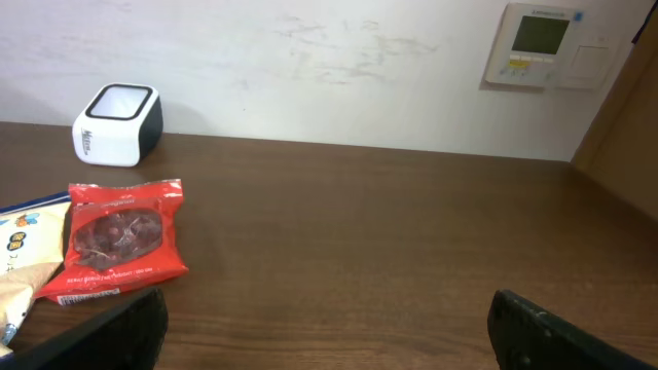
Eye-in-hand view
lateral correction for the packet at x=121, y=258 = Left
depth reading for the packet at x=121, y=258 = 29.1 centimetres
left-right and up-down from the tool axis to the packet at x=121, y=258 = 18.0 centimetres left / 10.9 centimetres down
